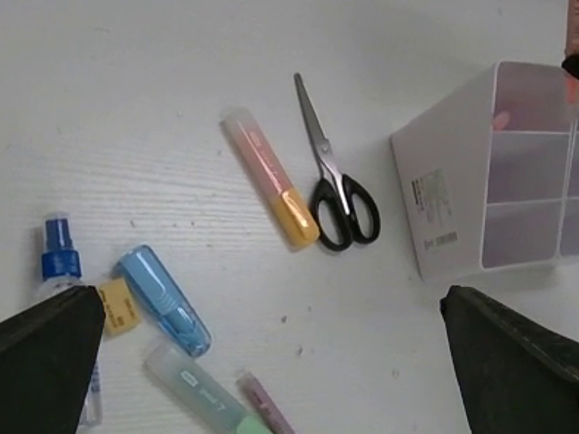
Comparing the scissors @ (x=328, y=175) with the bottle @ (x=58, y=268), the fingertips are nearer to the bottle.
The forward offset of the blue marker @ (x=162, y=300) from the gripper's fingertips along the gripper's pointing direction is 124 mm.
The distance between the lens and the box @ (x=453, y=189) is 458 mm.
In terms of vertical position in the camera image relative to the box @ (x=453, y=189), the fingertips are further down.
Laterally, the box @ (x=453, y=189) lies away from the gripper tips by 132 mm to the right.
